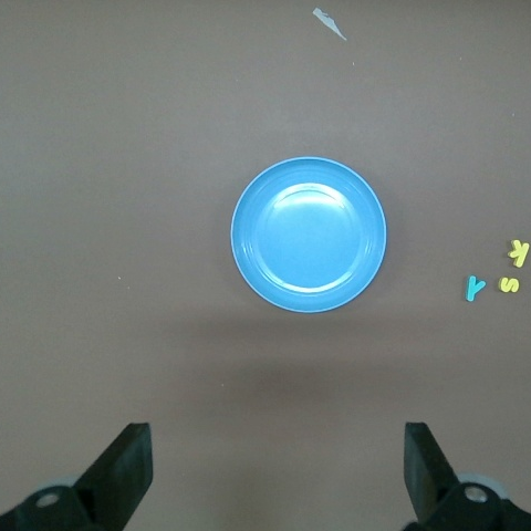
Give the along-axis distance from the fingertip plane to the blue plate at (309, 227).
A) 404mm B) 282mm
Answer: A
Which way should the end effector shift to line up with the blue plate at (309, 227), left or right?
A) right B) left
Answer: A
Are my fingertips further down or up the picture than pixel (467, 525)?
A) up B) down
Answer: A
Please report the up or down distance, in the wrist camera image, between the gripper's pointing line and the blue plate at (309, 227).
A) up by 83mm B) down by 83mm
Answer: A
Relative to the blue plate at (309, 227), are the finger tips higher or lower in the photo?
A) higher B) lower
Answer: B
